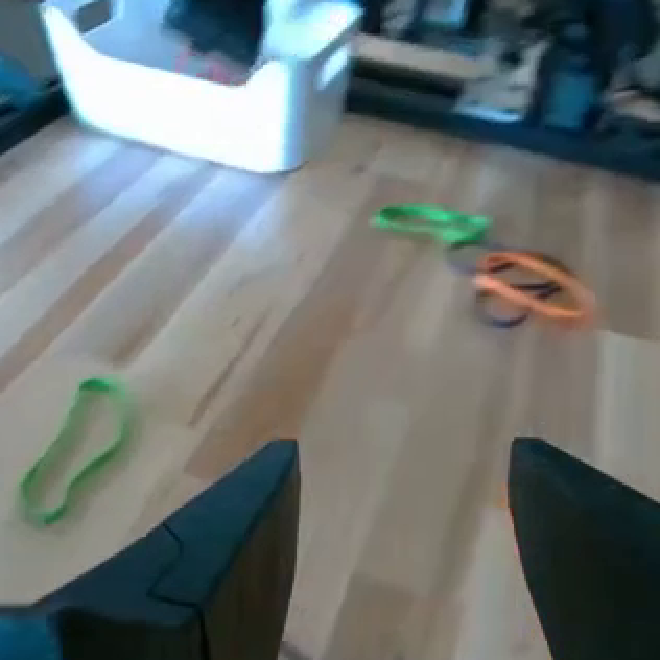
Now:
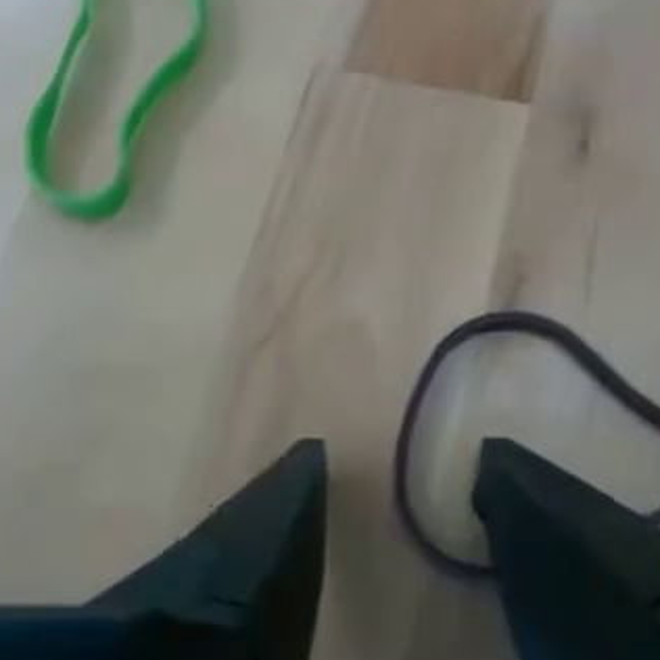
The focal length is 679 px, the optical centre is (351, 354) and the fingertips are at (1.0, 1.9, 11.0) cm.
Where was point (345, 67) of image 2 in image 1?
[184, 470]
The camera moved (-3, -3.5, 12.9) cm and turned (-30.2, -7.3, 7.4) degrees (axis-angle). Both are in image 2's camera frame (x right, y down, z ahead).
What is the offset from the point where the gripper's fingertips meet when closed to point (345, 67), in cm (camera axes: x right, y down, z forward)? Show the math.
Same point in image 1: (184, 470)
Lens distortion: small
Without the rotation = (184, 470) rotated by (30.2, 7.3, -7.4) degrees = (262, 118)
Parallax in x = 262 - 345 = -83 px
Pixels from centre = 262 - 351 = -89 px
Depth = (focal length * move right - pixels from centre * move ahead) / parallax = (679 * (-3) - (-89) * 12.9) / (-83) = (-2037 - (-1148.1)) / (-83) = -888.9 / (-83) = 10.7 cm
Right of the camera = (x - centre x) * depth / focal length = (345 - 351) * 10.7 / 679 = -0.1 cm
Down from the camera = (y - centre y) * depth / focal length = (67 - 354) * 10.7 / 679 = -4.5 cm
From the fingertips = (right, down, depth) - fingertips = (-0.1, -4.5, 10.7) - (1.0, 1.9, 11.0) = (-1.1, -6.4, -0.3) cm
If I closed now, would that point be between the fingertips? no
